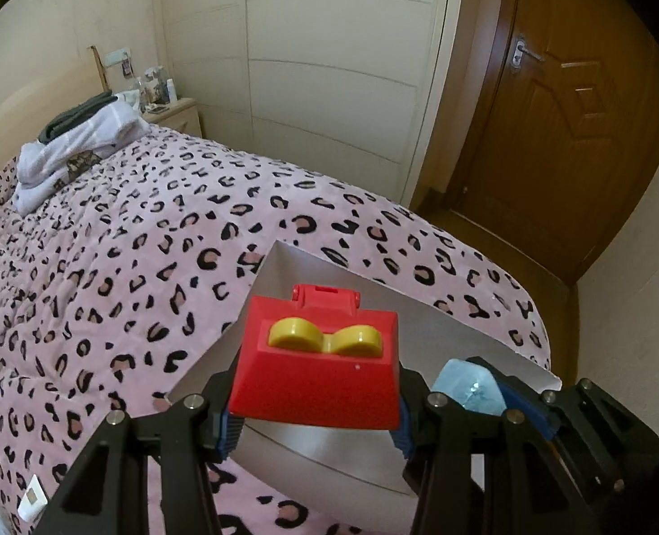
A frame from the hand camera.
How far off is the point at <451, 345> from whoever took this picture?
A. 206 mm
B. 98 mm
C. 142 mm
C
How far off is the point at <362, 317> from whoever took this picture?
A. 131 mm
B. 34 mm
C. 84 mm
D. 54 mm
C
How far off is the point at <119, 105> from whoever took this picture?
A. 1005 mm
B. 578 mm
B
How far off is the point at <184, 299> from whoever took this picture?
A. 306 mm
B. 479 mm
A
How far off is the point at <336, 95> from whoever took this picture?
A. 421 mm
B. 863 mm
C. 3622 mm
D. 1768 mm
B
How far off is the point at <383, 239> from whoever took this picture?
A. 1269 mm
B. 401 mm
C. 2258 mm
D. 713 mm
B
